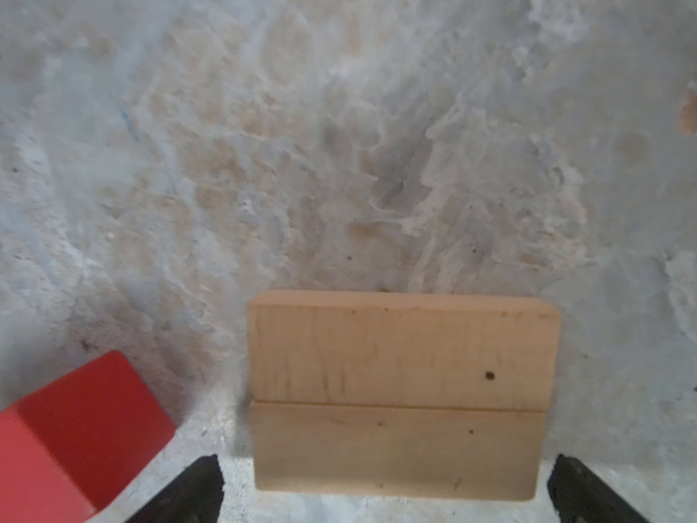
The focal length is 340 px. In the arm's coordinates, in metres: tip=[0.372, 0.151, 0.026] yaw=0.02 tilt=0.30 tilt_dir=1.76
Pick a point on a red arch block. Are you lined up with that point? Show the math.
Red arch block: pixel (42, 467)
Going straight down, the gripper lands at: (380, 478)
Error right in the image: about -0.073 m
Error up in the image: about 0.016 m
Image right, in the arm's axes = (cos(yaw), sin(yaw)) = (cos(0.02), sin(0.02)) = (1.000, 0.020)
Image up, in the arm's axes = (-sin(yaw), cos(yaw)) = (-0.020, 1.000)
Move = error right * image right + error up * image up = -0.073 * (1.000, 0.020) + 0.016 * (-0.020, 1.000) = (-0.073, 0.015) m
Goal = tip + move = (0.372, 0.151) + (-0.073, 0.015) = (0.299, 0.166) m
Distance to move = sqrt((-0.073)^2 + 0.015^2) = 0.075 m
Lined up (within 0.02 m)? 0.075 >= 0.02, so no
